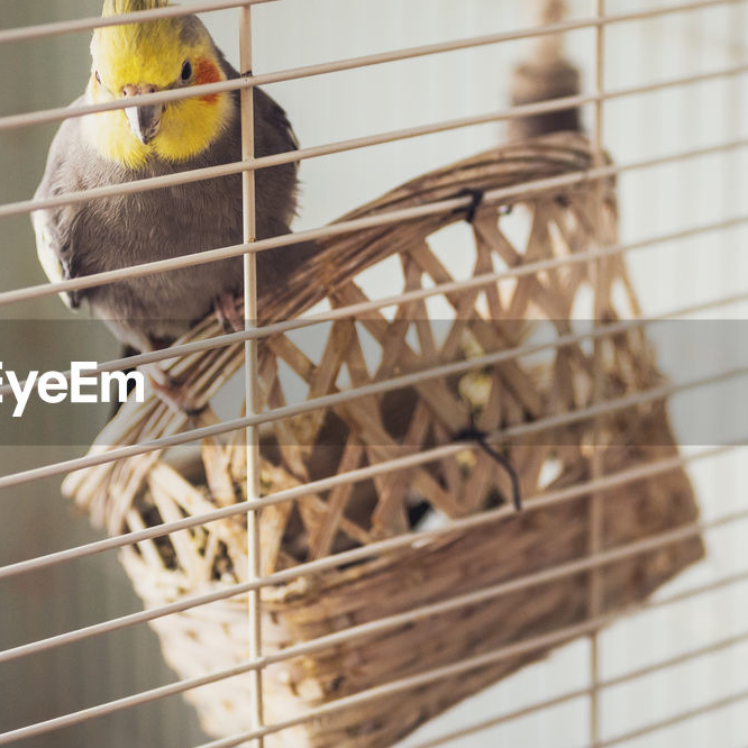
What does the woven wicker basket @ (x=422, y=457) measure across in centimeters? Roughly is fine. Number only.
15
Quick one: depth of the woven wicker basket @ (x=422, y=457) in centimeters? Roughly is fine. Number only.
46
